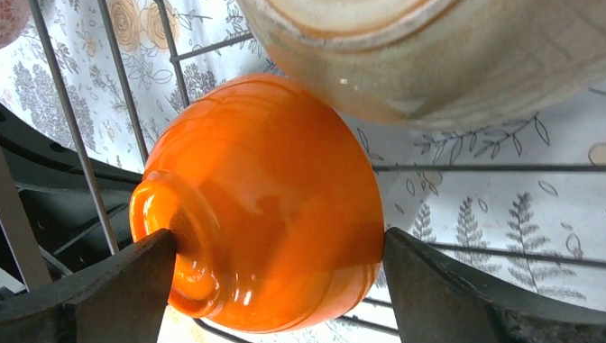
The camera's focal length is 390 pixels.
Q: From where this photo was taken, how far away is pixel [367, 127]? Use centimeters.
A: 17.5cm
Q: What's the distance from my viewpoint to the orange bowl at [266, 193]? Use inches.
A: 4.9in
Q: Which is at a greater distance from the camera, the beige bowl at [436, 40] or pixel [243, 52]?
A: Pixel [243, 52]
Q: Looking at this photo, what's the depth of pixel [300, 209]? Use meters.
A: 0.125m
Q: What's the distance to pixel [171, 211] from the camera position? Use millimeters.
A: 130mm
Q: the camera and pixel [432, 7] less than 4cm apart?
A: No
